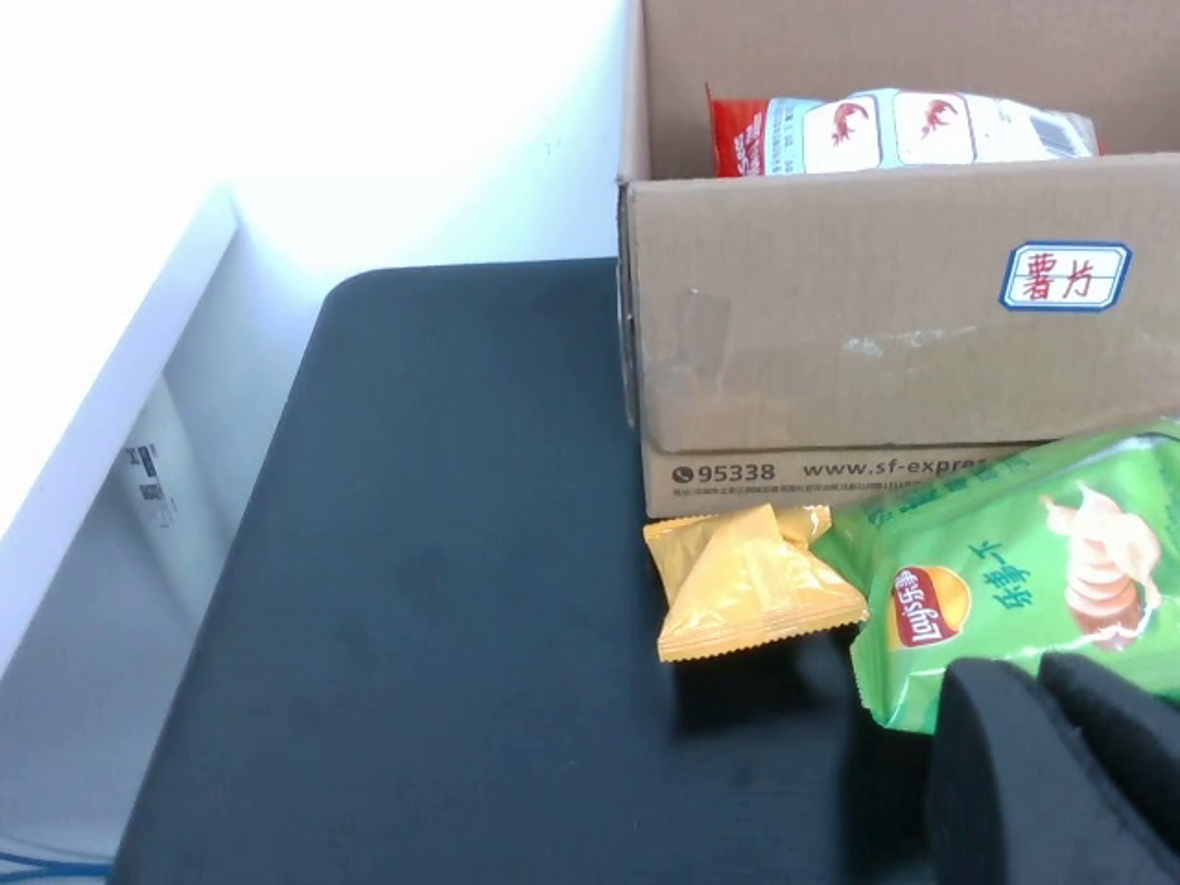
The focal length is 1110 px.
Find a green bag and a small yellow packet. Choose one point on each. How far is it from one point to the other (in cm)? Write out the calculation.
Green bag: at (1033, 590), depth: about 33.4 cm
Small yellow packet: at (749, 585), depth: about 38.6 cm
Gap across the image: about 7.6 cm
Depth gap = 38.6 - 33.4 = 5.2 cm
Total distance = sqrt(gap across the image^2 + depth gap^2) = sqrt(7.6^2 + 5.2^2) = 9.2 cm
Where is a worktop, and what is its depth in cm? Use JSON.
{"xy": [443, 609], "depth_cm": 41.7}
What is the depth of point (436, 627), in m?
0.410
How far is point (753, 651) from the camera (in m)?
0.394
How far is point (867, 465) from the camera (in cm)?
41.1
